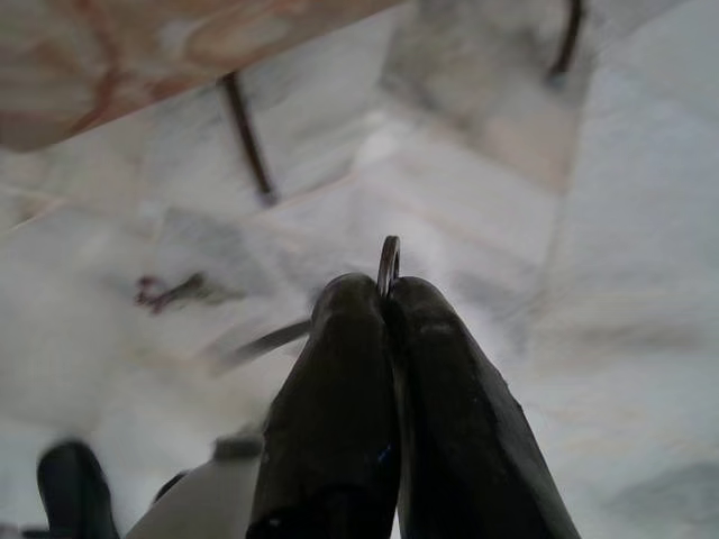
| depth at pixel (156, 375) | 63.5 cm. |
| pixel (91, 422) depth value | 63.0 cm. |
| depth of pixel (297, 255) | 65.2 cm. |
